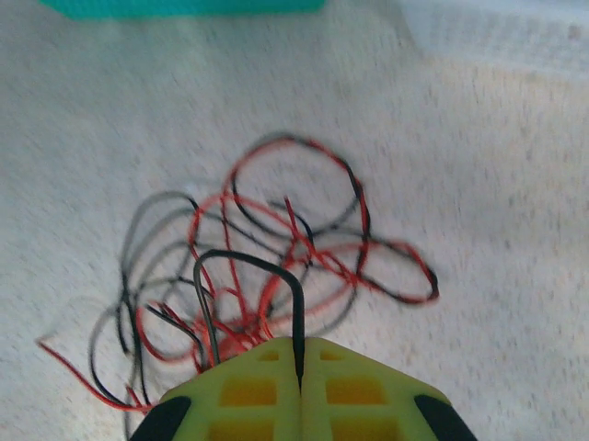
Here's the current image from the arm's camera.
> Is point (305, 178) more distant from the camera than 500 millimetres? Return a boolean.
false
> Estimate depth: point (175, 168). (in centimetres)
approx. 32.3 centimetres
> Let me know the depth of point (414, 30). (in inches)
approx. 10.1 inches
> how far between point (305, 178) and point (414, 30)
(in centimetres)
approx. 13.4 centimetres
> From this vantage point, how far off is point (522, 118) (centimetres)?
approx. 26.3 centimetres
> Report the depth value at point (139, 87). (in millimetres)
approx. 349 millimetres
